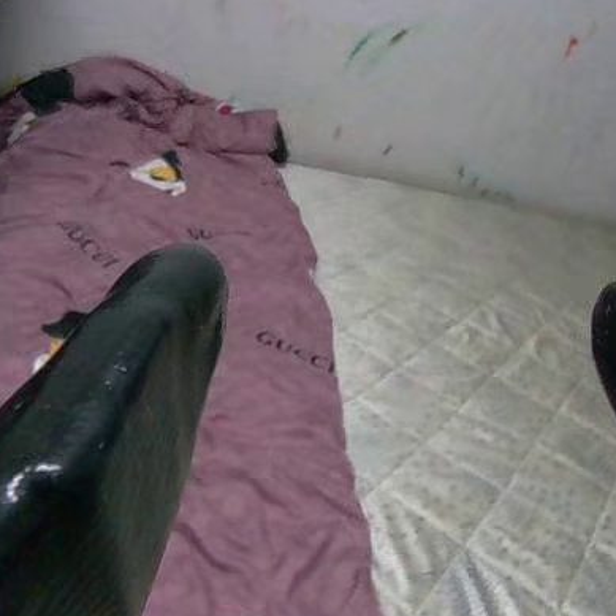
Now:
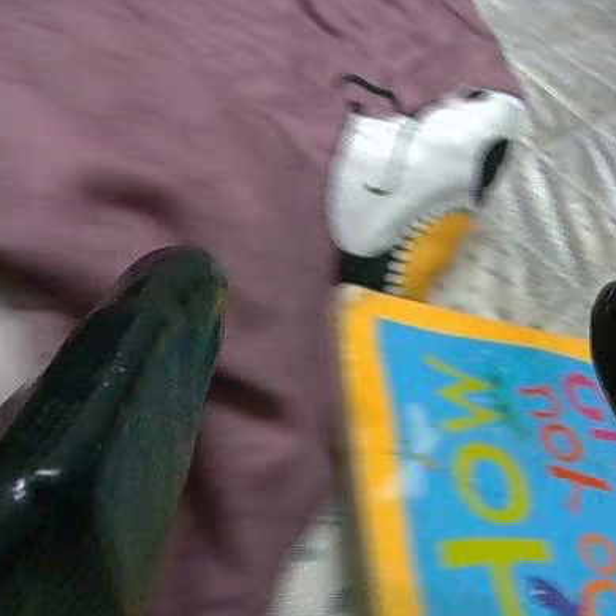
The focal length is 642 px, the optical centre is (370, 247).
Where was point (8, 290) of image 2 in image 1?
out of view
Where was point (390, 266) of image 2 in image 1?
out of view
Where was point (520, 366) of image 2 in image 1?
out of view
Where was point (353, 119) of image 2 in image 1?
out of view
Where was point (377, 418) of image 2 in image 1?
out of view
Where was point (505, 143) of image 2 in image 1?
out of view
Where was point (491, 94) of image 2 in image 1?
out of view
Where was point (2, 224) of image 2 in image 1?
out of view
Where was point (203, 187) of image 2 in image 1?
out of view
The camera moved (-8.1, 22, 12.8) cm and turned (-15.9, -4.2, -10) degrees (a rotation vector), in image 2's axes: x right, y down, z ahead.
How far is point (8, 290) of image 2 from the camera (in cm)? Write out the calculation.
Same point in image 1: out of view, so can't triangulate
Depth by eye ≈ 10.5 cm
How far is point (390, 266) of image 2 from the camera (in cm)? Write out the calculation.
Same point in image 1: out of view, so can't triangulate
Depth by eye ≈ 27.1 cm
